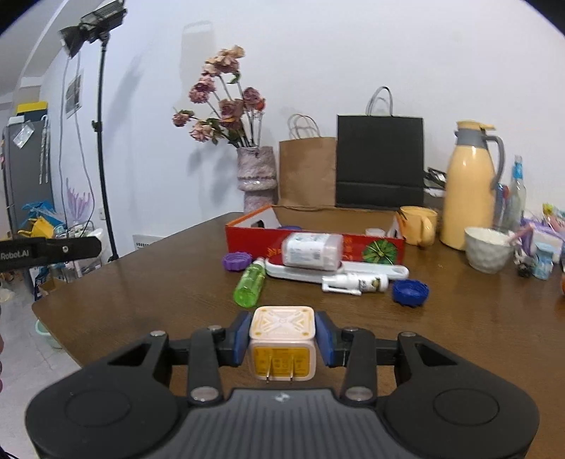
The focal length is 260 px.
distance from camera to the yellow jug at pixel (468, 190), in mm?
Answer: 471 millimetres.
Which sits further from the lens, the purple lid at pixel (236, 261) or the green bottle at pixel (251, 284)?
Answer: The purple lid.
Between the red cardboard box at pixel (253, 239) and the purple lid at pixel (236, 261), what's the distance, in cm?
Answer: 5.5 centimetres.
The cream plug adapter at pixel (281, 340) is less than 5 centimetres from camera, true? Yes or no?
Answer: No.
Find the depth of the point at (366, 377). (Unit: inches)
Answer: 2.5 inches.
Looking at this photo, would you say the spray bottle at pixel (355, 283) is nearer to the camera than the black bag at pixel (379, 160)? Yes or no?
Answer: Yes.
